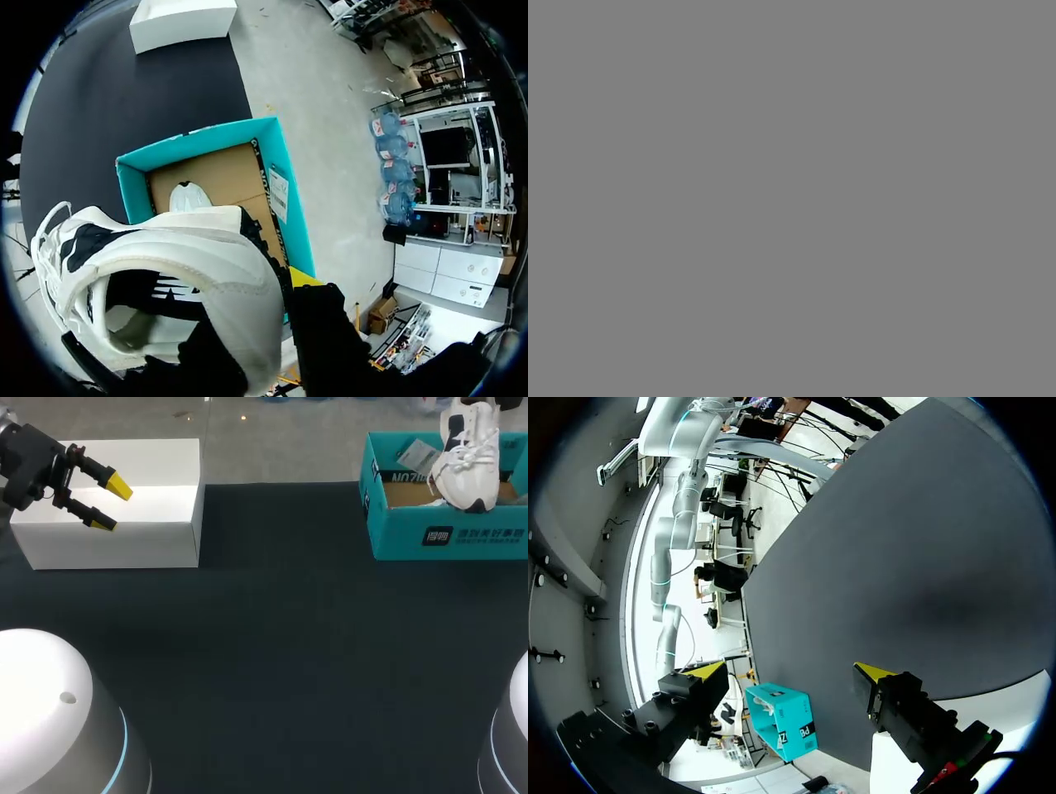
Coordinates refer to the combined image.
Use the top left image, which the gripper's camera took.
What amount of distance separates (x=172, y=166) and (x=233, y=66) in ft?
1.12

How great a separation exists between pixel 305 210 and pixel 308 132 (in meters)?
0.68

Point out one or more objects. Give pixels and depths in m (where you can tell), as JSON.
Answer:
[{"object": "white box", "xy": [184, 19]}, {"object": "white shoe", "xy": [187, 196], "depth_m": 0.324}, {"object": "tag", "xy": [278, 191], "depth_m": 0.365}, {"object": "shoebox", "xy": [134, 189], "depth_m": 0.249}]

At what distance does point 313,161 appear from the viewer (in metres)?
1.44

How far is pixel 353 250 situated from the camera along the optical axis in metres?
1.66

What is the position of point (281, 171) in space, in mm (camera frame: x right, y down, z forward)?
(34, -51, 328)

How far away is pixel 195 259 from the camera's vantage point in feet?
0.23

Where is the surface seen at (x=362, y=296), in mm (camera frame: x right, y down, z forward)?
(1309, 1329, 1805)

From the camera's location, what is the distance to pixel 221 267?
7.3cm

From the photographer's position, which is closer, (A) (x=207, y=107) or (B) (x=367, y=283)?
(A) (x=207, y=107)

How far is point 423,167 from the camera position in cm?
174.3

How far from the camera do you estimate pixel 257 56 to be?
123.8 centimetres

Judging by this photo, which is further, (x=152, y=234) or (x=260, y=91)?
(x=260, y=91)

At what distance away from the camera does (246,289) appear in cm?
7.1

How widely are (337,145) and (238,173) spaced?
4.702 feet

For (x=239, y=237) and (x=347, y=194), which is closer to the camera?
(x=239, y=237)

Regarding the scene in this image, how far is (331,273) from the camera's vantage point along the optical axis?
154.9 centimetres

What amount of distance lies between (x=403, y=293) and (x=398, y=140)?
230.8cm
